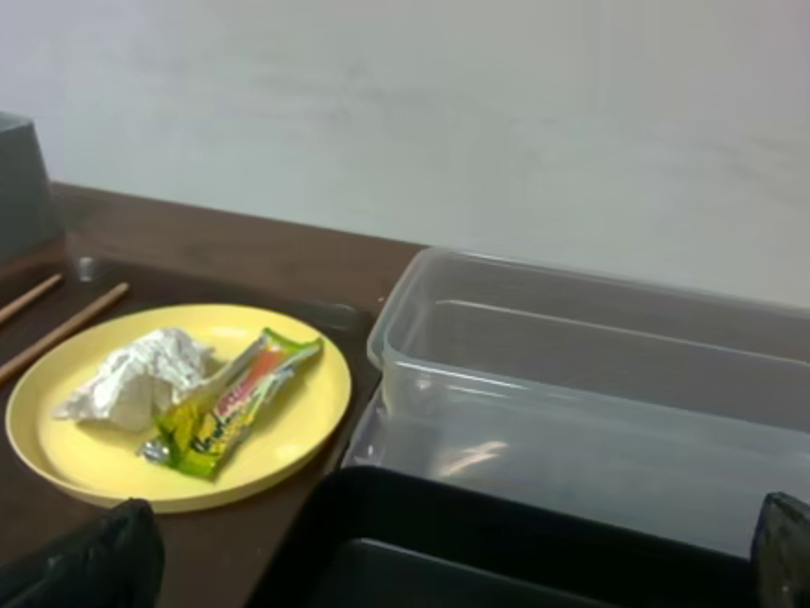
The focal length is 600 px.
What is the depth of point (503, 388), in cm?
25.4
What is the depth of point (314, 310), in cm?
47.3
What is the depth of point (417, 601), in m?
0.270
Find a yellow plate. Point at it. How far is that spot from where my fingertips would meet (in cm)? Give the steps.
Where the fingertips would meet: pixel (443, 552), depth ≈ 9.5 cm
Yellow plate: pixel (82, 455), depth ≈ 31.8 cm
Ahead = object depth − fingertip depth = 31.8 − 9.5 = 22.3 cm
Right of the fingertips ≈ -19.3 cm
Down from the fingertips ≈ 3.1 cm
Distance = √(ahead² + right² + down²) = √(22.3² + (-19.3)² + 3.1²) = 29.7 cm
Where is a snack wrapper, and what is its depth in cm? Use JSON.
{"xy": [210, 423], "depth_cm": 33.1}
